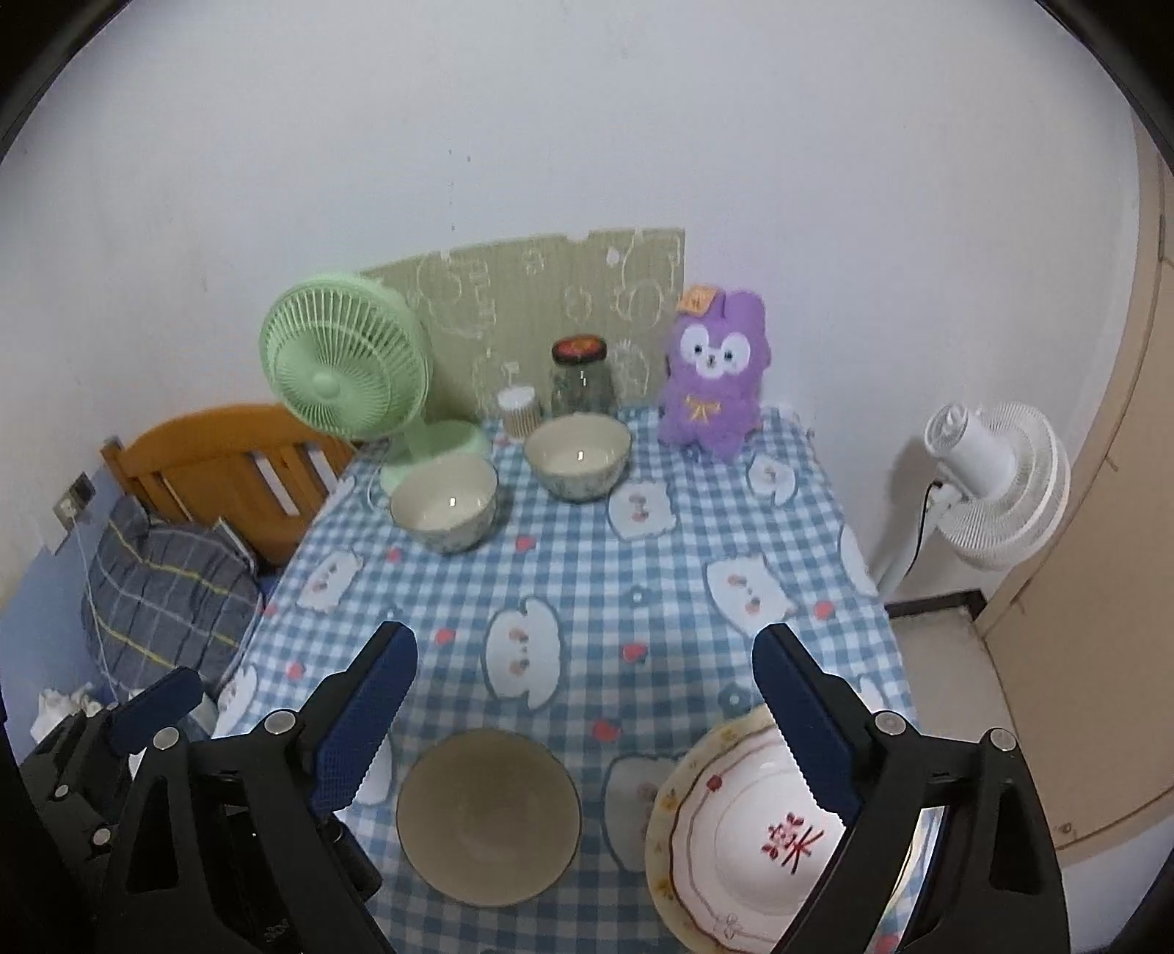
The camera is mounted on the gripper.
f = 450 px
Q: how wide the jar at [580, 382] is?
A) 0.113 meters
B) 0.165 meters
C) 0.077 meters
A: C) 0.077 meters
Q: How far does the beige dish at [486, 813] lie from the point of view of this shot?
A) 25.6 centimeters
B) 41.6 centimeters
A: A) 25.6 centimeters
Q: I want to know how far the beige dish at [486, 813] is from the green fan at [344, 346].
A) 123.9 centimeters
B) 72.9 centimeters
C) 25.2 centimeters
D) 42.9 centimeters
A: D) 42.9 centimeters
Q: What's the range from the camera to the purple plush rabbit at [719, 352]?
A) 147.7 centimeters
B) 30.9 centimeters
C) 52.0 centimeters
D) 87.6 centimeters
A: C) 52.0 centimeters
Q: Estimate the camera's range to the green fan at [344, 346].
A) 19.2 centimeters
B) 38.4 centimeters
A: B) 38.4 centimeters
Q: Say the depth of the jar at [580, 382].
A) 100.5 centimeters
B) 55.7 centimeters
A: B) 55.7 centimeters
